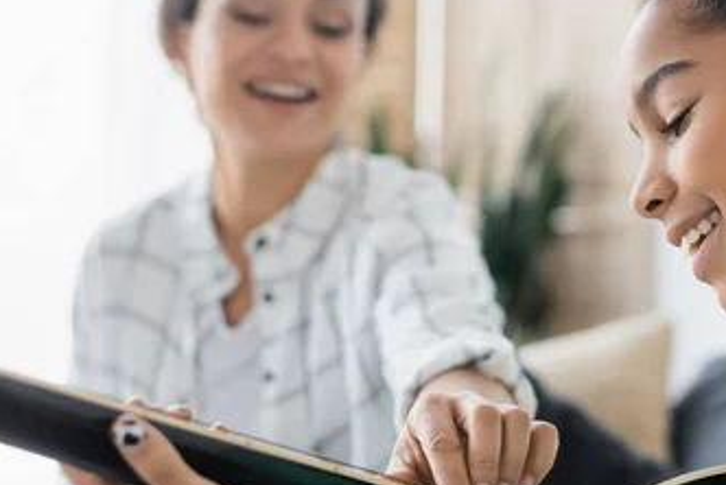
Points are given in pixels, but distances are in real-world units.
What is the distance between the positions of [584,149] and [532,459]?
280 centimetres

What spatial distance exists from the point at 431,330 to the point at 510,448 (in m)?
0.38

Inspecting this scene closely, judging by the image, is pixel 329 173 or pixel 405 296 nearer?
pixel 405 296

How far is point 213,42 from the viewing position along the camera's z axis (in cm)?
172

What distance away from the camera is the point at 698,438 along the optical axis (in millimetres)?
2454

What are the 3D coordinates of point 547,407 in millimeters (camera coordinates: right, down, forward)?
(251, 225, 2002)

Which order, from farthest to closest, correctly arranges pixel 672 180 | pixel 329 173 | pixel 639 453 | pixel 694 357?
pixel 694 357, pixel 639 453, pixel 329 173, pixel 672 180

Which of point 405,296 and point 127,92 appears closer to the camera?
point 405,296

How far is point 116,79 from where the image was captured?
5.73 metres

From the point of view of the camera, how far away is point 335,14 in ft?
5.66

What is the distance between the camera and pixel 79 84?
5686mm

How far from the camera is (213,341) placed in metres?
1.68

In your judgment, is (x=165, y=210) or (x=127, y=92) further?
(x=127, y=92)

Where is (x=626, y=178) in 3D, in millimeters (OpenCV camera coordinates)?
(639, -157, 3567)

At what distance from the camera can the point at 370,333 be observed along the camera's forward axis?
1.56 m

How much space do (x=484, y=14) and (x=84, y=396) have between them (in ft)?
11.4

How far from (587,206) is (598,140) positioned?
0.18 m

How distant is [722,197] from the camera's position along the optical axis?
89 cm

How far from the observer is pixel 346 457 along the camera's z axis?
1592mm

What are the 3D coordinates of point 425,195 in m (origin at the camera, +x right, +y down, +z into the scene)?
(0.07, -0.05, 1.63)

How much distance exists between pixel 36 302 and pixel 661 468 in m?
3.93

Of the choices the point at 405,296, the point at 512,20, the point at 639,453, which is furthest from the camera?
the point at 512,20

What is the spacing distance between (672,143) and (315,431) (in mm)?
763
